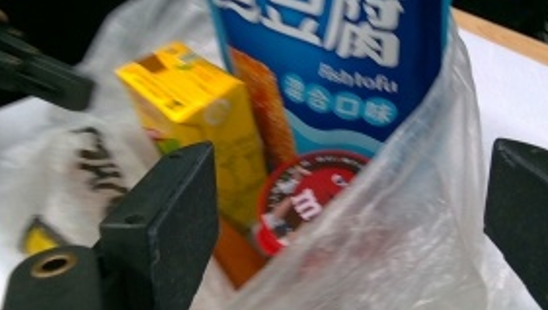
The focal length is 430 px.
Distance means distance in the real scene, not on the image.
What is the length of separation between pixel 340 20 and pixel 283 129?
77 mm

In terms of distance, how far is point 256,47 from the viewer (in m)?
0.220

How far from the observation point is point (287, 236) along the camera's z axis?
0.591 feet

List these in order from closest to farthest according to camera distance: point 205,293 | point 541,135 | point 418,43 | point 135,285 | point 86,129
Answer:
point 135,285 → point 418,43 → point 205,293 → point 86,129 → point 541,135

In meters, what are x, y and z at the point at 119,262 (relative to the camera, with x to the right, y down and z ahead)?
(-0.024, 0.017, 0.069)

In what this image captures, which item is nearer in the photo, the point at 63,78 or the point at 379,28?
the point at 379,28

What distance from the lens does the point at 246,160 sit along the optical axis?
24.3 cm

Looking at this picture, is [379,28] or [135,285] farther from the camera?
[379,28]

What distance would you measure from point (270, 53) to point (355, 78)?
5.2 centimetres

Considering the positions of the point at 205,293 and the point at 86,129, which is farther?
the point at 86,129

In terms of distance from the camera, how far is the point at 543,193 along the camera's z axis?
0.076 meters

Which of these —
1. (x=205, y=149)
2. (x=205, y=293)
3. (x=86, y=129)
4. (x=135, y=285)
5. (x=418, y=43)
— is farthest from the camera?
(x=86, y=129)

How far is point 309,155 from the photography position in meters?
0.214

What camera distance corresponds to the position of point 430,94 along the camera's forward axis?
0.164 m

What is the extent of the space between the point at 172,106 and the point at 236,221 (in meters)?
0.089

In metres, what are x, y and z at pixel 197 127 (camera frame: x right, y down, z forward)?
(-0.036, -0.013, 0.208)

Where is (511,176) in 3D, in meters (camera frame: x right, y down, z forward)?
(0.051, 0.005, 0.086)

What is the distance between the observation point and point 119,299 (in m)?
0.068

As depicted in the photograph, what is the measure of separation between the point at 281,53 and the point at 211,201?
12.7cm

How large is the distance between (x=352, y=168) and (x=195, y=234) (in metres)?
0.126

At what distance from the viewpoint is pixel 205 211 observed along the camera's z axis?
0.091 meters

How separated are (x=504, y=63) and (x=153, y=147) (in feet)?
1.010

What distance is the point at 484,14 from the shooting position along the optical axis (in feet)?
4.856
